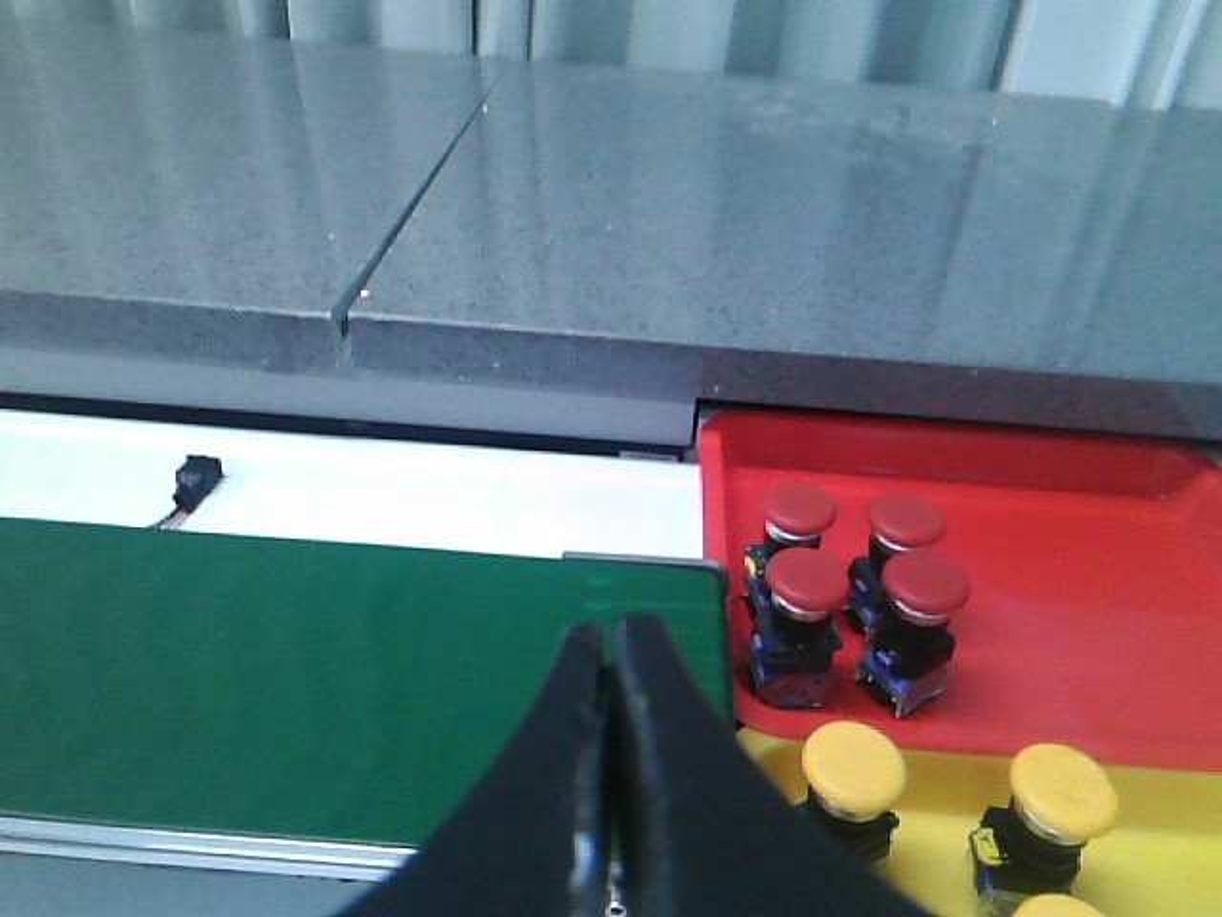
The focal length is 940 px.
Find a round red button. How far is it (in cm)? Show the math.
Pixel: (909, 520)
Edges: (869, 519), (944, 519)
Size in the image = 944 − 869 = 75 px
Physical size ≈ 3.6 cm
Distance from the camera = focal length × physical size ÷ size in the image = 940 × 3.6 ÷ 75 = 45.1 cm
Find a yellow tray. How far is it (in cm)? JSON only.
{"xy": [1152, 868], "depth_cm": 39.9}
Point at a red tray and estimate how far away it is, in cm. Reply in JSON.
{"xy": [1083, 539], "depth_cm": 57.1}
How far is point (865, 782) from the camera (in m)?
0.34
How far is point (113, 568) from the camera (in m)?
0.42
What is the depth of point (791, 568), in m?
0.43
